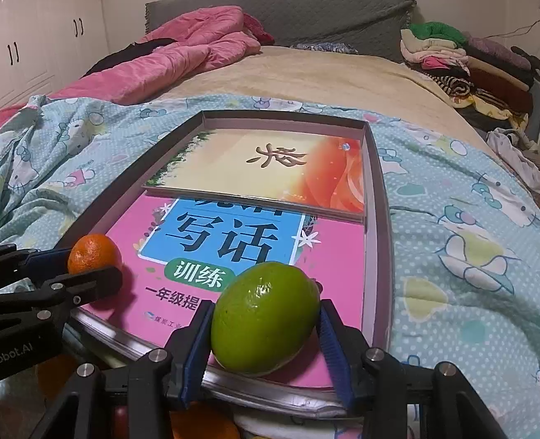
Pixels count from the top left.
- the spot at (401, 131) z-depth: 32.4 cm
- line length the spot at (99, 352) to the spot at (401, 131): 41.8 cm
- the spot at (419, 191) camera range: 21.5 cm
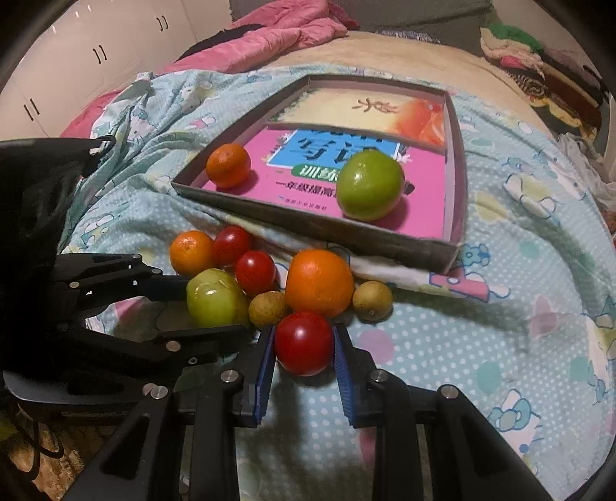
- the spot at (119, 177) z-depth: 26.2 cm
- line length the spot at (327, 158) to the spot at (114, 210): 27.0 cm
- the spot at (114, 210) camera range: 22.6 cm
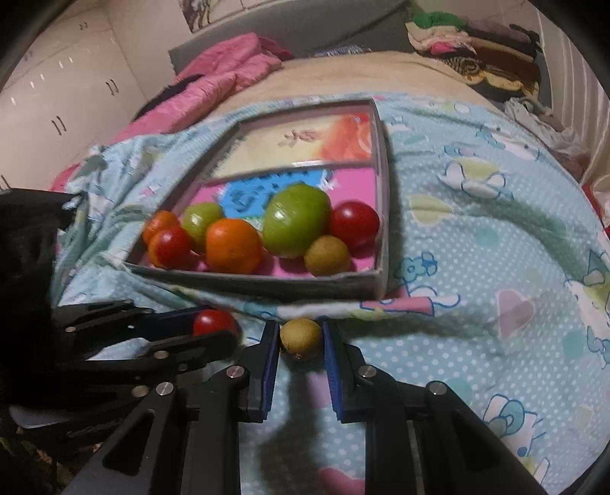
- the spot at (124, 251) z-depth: 24.1 cm
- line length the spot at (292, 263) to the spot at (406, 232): 8.3 cm
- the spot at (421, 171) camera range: 17.7 cm
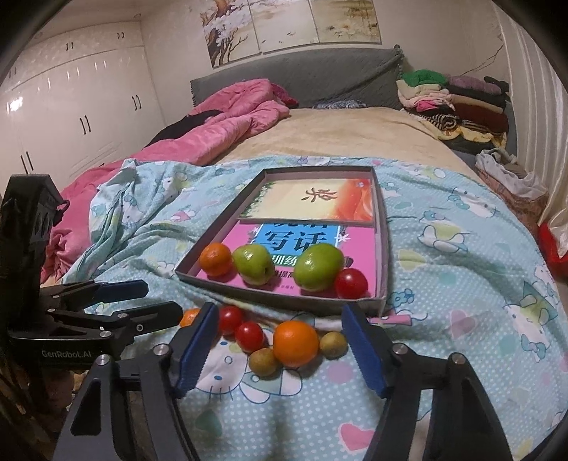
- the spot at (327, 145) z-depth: 60.9 cm
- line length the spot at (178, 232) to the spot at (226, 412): 29.2 cm
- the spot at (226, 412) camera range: 14.4 cm
